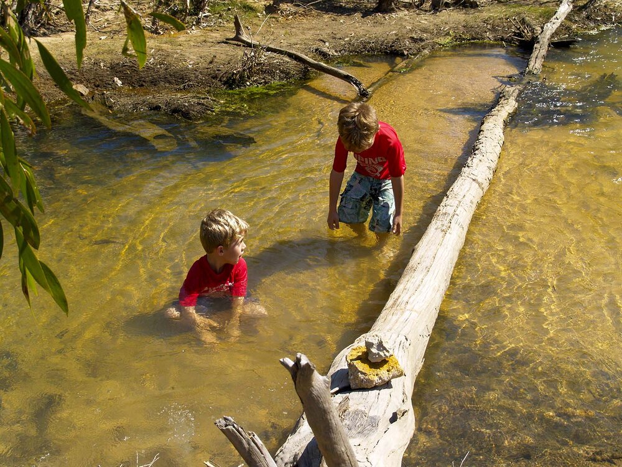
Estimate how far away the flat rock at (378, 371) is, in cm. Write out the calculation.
Opposite edges: (347, 370), (403, 370)
Real size: about 30.2 cm
Size in pixels = 403 - 347 = 56 px
Focal length: about 550 px
Distance = focal length * real size / size in pixels = 550 * 30.2 / 56 = 296.6 cm
